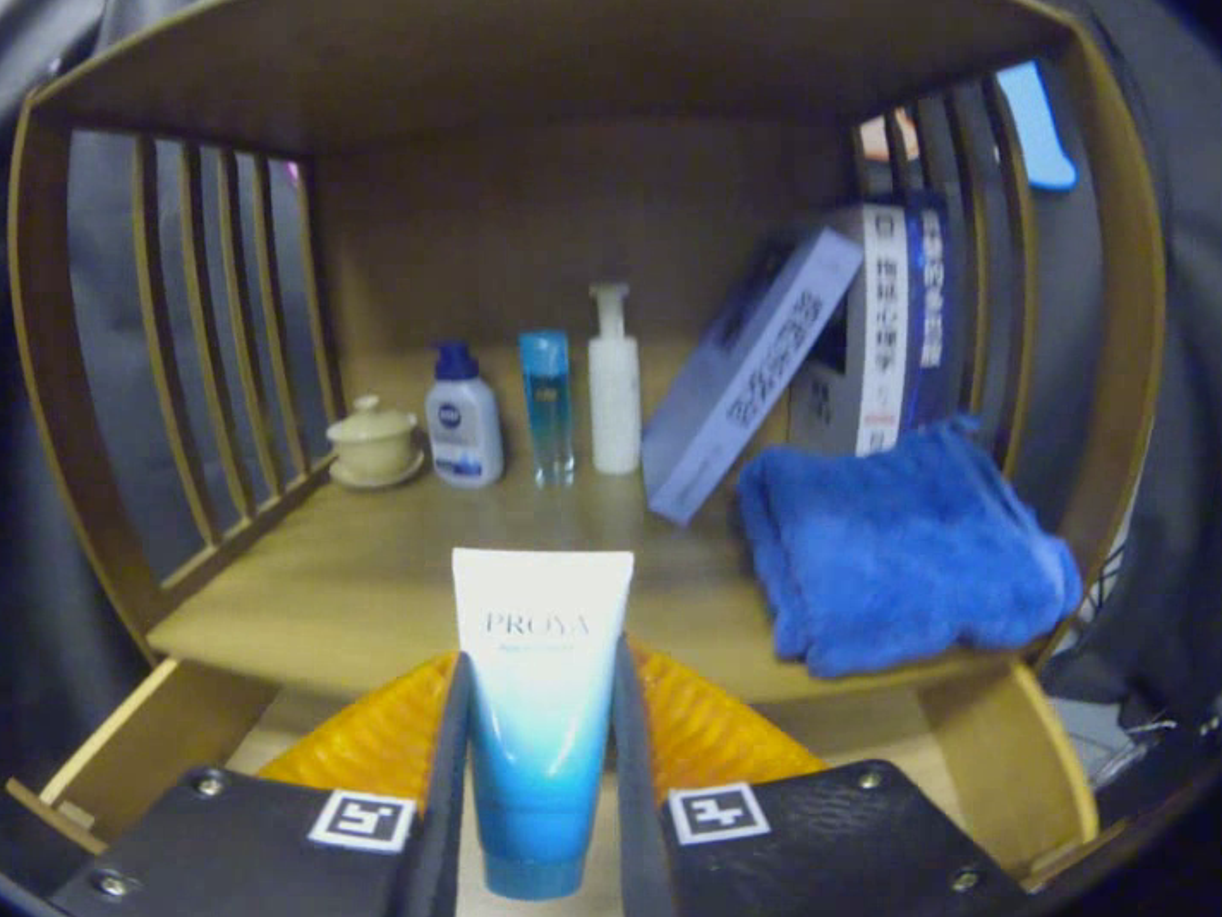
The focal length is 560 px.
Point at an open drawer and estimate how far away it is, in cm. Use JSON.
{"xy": [148, 742], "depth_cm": 22.6}
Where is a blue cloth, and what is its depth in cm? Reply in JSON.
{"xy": [895, 553], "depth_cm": 22.6}
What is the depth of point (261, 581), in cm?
34.2
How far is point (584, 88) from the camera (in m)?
0.349
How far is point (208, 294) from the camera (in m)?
0.348
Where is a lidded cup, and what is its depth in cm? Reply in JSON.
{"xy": [375, 443], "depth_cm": 47.4}
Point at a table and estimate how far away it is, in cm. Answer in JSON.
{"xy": [362, 579], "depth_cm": 35.0}
